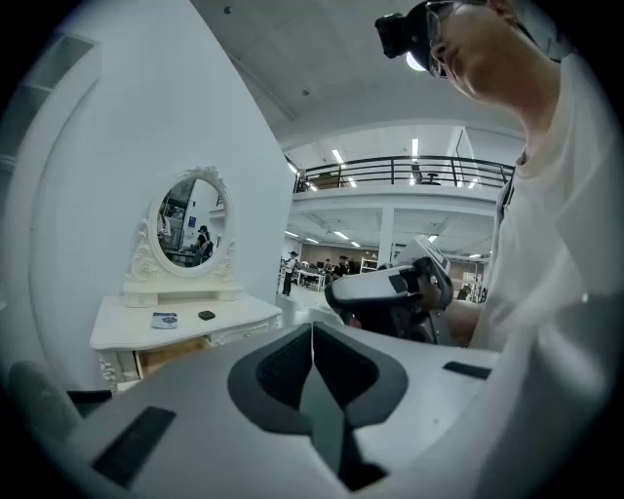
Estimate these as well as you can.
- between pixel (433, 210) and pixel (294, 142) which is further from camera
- Pixel (294, 142).
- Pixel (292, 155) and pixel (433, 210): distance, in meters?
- 4.18 metres.
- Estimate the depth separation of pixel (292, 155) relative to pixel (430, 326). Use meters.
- 4.09 metres.
